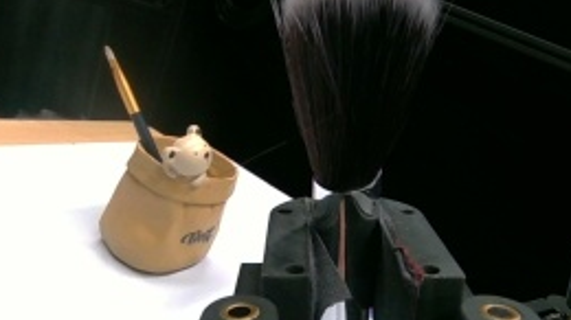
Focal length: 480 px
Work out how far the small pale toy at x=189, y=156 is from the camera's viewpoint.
about 29.1 cm

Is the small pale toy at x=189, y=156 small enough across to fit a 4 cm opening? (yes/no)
yes

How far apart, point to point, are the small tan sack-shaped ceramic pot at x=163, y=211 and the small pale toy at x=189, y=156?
about 4.4 cm

